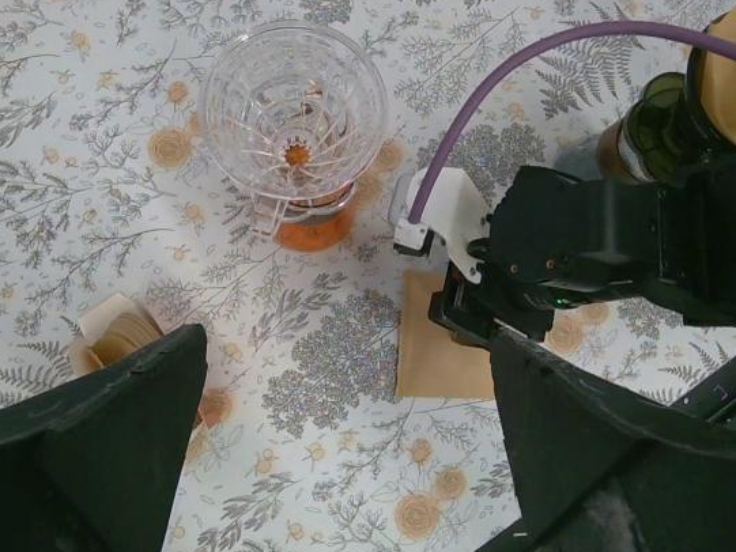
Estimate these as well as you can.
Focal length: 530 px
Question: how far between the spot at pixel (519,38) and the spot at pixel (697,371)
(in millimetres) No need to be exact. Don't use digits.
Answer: Three hundred seventy-eight millimetres.

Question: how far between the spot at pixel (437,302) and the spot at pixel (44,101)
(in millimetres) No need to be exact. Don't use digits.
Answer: Four hundred ten millimetres.

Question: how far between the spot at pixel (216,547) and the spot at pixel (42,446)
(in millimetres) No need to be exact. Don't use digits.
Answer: Four hundred forty-three millimetres.

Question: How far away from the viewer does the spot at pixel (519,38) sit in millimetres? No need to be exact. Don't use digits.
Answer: Five hundred forty-seven millimetres.

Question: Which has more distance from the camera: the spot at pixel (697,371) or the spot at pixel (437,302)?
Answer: The spot at pixel (697,371).

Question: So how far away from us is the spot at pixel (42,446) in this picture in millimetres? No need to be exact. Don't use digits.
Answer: Seventy millimetres.

